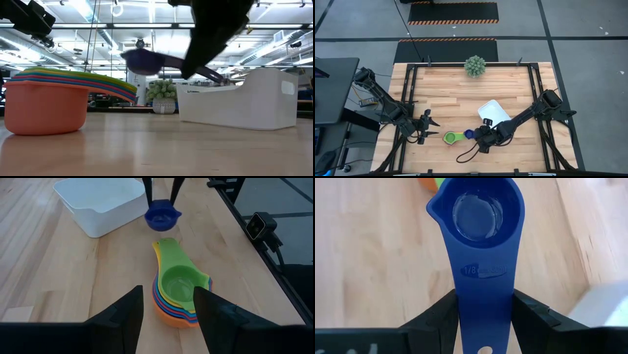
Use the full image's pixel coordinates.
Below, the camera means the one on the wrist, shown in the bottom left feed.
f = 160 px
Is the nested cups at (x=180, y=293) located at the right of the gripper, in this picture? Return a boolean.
true

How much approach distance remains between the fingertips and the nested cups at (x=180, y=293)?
3.8 in

